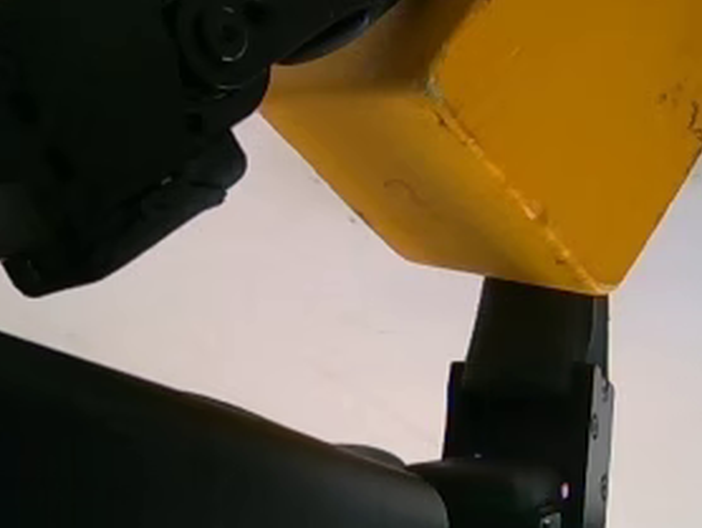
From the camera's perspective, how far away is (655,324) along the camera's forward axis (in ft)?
1.084

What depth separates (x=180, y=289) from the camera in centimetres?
46.7

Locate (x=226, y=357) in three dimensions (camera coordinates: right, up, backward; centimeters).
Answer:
(-6.5, -4.8, -51.7)

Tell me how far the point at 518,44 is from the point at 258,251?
11.53 inches

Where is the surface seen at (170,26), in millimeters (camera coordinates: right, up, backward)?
(-16, 22, -90)

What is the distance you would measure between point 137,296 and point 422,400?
0.151m

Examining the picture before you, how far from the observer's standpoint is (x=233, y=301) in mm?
454

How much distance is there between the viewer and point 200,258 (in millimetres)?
431

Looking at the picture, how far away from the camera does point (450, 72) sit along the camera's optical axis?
0.365 feet

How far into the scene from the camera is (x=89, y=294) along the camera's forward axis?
521 mm

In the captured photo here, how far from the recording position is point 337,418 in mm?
524

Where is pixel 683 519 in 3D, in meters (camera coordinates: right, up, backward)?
(0.150, -0.115, -0.448)

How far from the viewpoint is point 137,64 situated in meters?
0.089

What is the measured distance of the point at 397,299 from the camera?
38.8 cm
